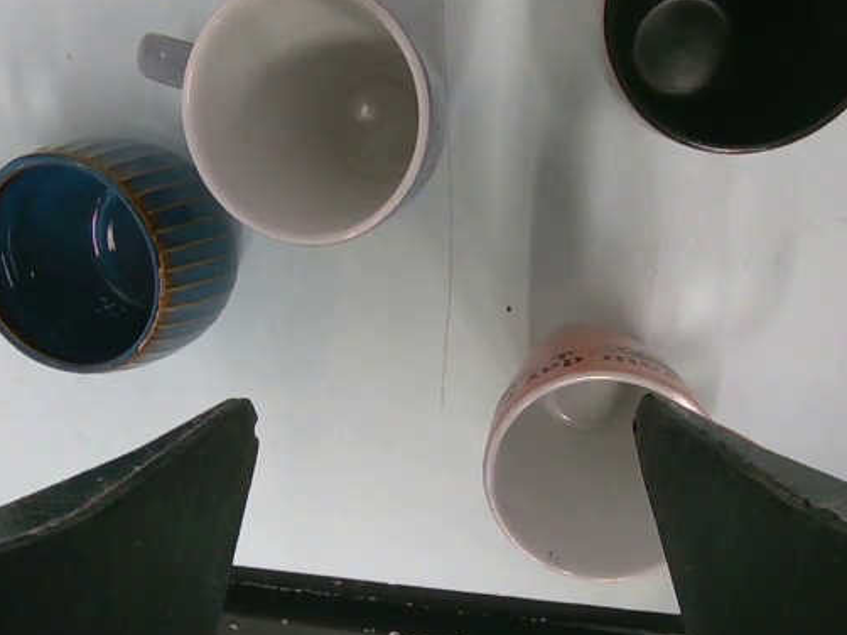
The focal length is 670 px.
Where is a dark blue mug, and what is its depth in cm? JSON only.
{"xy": [102, 244], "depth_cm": 28.4}
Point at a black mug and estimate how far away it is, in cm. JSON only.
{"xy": [748, 32], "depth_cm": 21.8}
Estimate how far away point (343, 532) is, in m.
0.312
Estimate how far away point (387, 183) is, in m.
0.256
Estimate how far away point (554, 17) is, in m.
0.237
